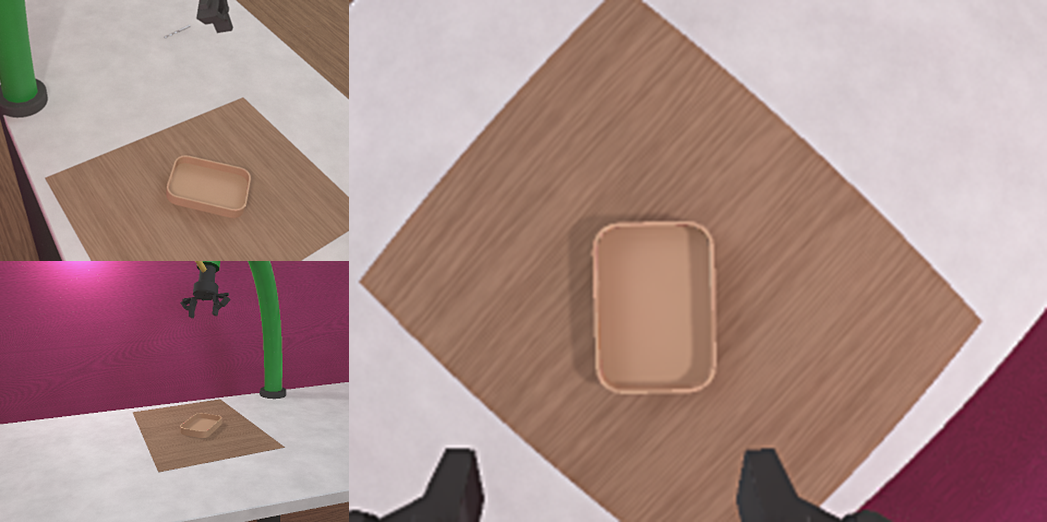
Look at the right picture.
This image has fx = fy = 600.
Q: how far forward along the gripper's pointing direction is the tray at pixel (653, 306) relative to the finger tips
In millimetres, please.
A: approximately 279 millimetres
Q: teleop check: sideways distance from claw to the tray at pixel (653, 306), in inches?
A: right 1.1 inches
